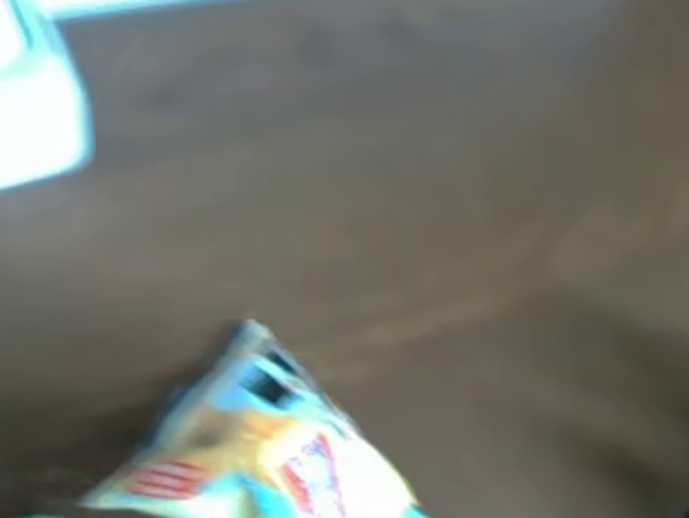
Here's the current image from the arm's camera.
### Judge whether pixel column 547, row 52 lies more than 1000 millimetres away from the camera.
no

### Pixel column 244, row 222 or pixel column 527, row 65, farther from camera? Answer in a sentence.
Given pixel column 244, row 222 and pixel column 527, row 65, the farther one from the lens is pixel column 527, row 65.

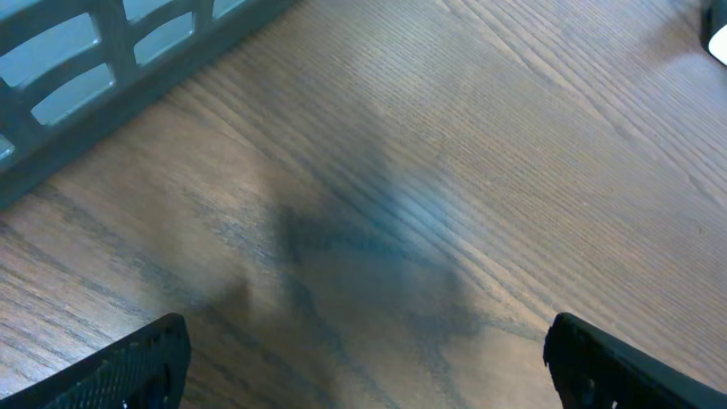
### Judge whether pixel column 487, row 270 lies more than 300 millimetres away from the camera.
no

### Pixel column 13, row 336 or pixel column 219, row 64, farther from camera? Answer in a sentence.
Given pixel column 13, row 336 and pixel column 219, row 64, the farther one from the lens is pixel column 219, row 64.

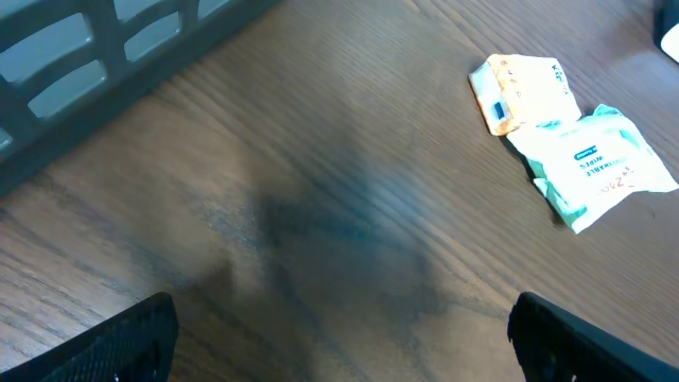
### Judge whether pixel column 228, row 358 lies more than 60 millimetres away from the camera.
yes

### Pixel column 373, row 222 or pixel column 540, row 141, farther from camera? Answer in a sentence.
Given pixel column 373, row 222 and pixel column 540, row 141, the farther one from the lens is pixel column 540, row 141.

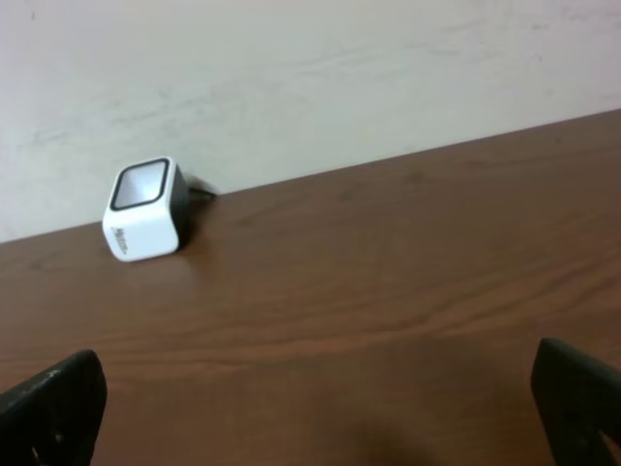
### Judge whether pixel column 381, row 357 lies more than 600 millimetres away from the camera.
no

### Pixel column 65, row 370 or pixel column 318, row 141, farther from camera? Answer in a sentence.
Given pixel column 65, row 370 and pixel column 318, row 141, the farther one from the lens is pixel column 318, row 141.

